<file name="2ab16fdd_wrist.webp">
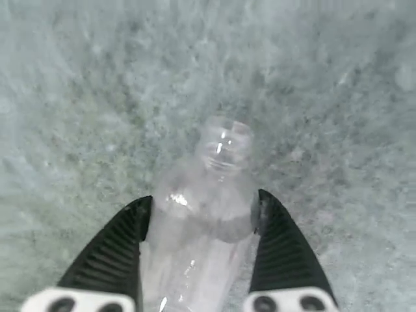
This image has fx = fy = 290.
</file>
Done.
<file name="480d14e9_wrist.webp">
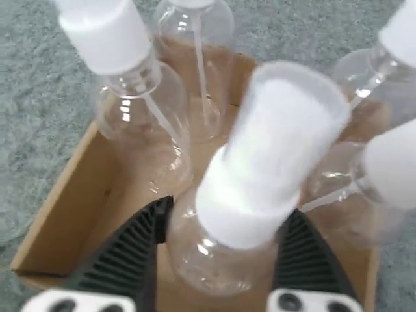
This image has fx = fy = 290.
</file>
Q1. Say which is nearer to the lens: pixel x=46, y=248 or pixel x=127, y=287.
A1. Closer: pixel x=127, y=287

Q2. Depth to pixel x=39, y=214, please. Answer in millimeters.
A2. The camera is 157 millimeters from pixel x=39, y=214.

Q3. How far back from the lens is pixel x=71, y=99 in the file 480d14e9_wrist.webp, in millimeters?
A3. It's 240 millimeters away.

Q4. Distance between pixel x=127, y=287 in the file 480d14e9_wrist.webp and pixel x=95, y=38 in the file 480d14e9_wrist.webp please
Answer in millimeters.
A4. I'd say 78 millimeters.

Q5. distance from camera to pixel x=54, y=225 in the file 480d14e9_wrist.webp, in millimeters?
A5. 165 millimeters.

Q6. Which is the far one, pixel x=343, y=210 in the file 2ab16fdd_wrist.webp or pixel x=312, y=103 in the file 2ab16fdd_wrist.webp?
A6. Pixel x=343, y=210 in the file 2ab16fdd_wrist.webp is further away.

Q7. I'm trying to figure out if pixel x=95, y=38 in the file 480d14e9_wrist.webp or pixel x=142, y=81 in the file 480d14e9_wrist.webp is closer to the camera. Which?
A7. Pixel x=95, y=38 in the file 480d14e9_wrist.webp is nearer the lens.

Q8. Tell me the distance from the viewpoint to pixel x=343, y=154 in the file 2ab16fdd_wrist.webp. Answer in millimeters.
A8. That's 131 millimeters.

